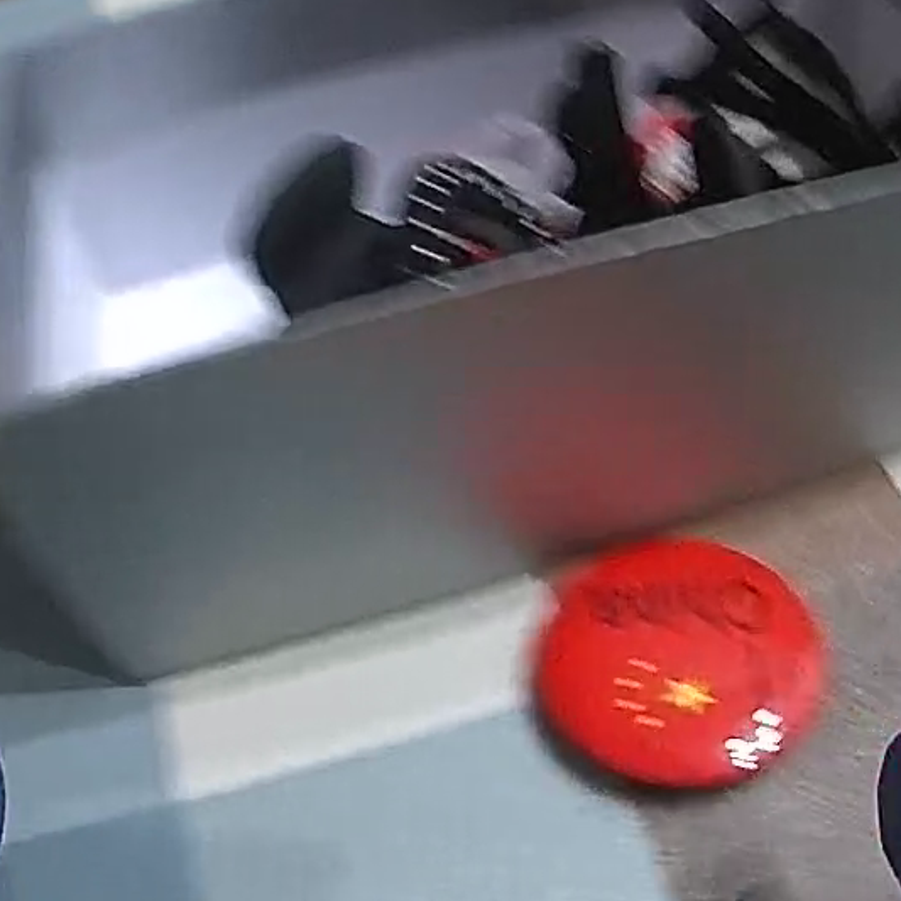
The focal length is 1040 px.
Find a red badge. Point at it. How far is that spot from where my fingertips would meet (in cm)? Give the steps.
Where the fingertips would meet: at (438, 712), depth: about 13.1 cm
Red badge: at (677, 685), depth: about 14.1 cm
Ahead = object depth - fingertip depth = 14.1 - 13.1 = 1.0 cm
Right of the fingertips: about 3.4 cm
Down from the fingertips: about 0.0 cm
Distance = sqrt(ahead^2 + right^2 + down^2) = sqrt(1.0^2 + 3.4^2 + 0.0^2) = 3.5 cm
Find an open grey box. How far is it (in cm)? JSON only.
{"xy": [609, 403], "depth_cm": 13.6}
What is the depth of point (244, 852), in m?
0.140
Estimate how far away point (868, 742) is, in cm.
13.9
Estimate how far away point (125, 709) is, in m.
0.157
